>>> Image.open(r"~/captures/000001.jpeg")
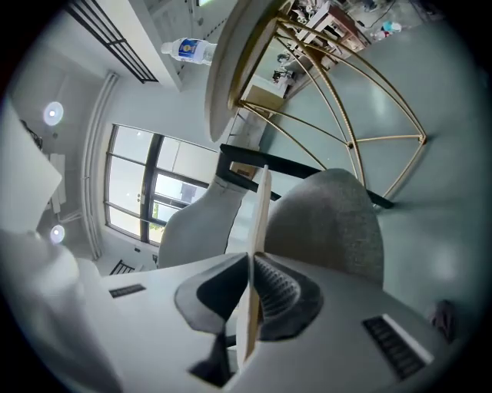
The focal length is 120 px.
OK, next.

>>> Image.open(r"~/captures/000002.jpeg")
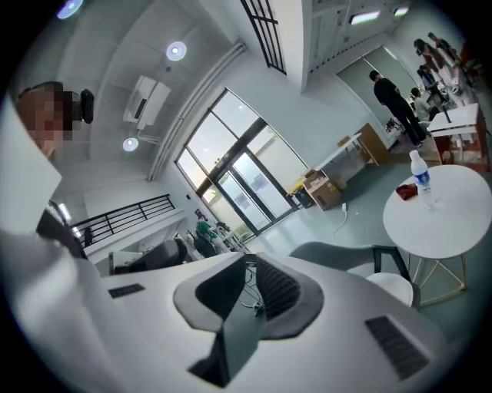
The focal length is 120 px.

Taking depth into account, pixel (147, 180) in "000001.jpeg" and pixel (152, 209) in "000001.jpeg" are 82 centimetres apart.
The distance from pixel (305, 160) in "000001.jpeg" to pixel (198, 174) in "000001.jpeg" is 273 centimetres.
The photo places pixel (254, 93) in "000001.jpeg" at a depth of 236 centimetres.
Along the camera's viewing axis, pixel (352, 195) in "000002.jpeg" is 166 centimetres out.
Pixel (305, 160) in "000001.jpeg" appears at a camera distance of 96 centimetres.
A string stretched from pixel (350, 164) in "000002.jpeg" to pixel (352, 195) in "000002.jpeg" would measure 90 centimetres.
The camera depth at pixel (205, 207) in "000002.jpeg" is 395 centimetres.
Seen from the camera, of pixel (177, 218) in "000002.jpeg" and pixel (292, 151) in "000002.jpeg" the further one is pixel (177, 218) in "000002.jpeg".
